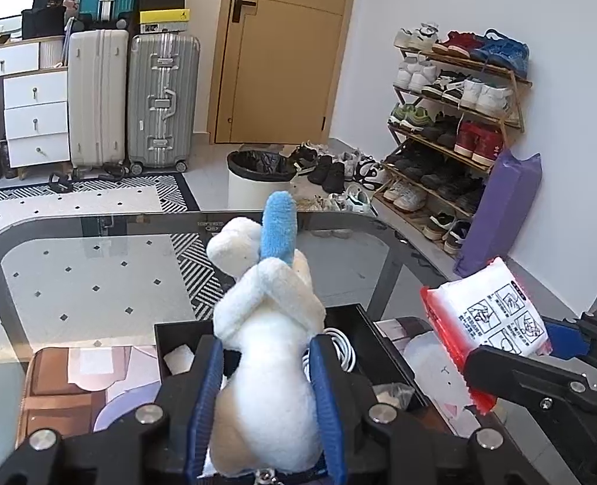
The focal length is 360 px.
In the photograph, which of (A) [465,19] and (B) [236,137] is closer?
(A) [465,19]

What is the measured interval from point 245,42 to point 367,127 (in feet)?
3.235

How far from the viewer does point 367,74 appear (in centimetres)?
223.2

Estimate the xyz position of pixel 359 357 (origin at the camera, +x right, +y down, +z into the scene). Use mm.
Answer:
(55, 100, 304)

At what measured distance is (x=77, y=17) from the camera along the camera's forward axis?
48.32 inches

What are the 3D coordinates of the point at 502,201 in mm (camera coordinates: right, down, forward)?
(816, -164, 1264)

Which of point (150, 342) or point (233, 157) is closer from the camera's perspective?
point (150, 342)

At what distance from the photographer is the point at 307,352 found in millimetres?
118

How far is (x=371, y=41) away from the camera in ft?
7.005

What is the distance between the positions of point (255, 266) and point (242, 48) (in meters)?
2.337

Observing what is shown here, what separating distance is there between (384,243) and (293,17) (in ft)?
6.847

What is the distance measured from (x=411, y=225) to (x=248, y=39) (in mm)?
1525

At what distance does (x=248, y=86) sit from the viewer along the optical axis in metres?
2.231

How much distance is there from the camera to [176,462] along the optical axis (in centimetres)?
6.3

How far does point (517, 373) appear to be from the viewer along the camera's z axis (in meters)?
0.116

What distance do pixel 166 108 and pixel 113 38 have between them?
0.456 m

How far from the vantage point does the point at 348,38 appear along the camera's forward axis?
2.312m

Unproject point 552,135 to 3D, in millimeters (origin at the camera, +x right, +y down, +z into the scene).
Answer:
(1103, -461, 1219)

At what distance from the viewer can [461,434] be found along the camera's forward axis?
286 millimetres

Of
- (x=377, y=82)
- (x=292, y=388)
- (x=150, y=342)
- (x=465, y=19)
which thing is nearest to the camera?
(x=292, y=388)

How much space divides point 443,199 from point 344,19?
62.13 inches

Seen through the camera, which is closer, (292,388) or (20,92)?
(292,388)

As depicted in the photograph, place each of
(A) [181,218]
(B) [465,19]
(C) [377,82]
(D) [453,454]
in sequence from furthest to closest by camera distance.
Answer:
(C) [377,82]
(B) [465,19]
(A) [181,218]
(D) [453,454]
